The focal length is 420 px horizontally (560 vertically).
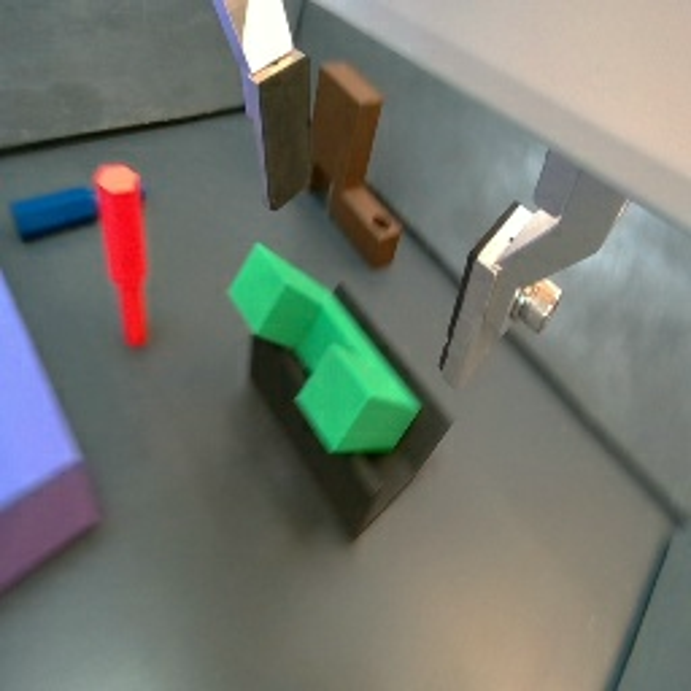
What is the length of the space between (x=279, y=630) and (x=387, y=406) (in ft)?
0.36

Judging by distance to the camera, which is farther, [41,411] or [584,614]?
[584,614]

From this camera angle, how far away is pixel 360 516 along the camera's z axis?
251 millimetres

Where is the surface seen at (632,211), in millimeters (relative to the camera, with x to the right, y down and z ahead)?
(269, -93, 381)

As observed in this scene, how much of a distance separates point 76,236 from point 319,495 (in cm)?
26.1

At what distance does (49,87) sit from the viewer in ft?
1.29

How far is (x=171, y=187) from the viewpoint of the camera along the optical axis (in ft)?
1.35

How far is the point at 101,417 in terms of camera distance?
271mm

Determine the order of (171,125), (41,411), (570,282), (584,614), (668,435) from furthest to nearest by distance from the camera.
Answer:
(171,125)
(570,282)
(668,435)
(584,614)
(41,411)

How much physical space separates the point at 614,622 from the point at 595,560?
0.03 meters

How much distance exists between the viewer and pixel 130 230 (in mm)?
250

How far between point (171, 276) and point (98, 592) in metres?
0.19

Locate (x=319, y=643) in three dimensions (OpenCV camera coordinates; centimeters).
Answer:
(-1.0, 12.2, 23.2)

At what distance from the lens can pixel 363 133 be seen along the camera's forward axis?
0.40m

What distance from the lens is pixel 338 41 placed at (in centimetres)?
53.2

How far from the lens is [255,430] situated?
0.29m

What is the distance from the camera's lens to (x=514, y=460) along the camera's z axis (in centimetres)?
33.3

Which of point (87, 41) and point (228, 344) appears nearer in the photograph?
point (228, 344)

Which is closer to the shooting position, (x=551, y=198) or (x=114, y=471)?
(x=551, y=198)

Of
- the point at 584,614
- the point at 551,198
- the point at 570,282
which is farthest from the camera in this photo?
the point at 570,282

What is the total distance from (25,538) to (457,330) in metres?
0.21

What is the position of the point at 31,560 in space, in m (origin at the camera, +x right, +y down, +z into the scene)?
(-0.156, 0.081, 0.213)

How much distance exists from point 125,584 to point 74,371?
121 millimetres
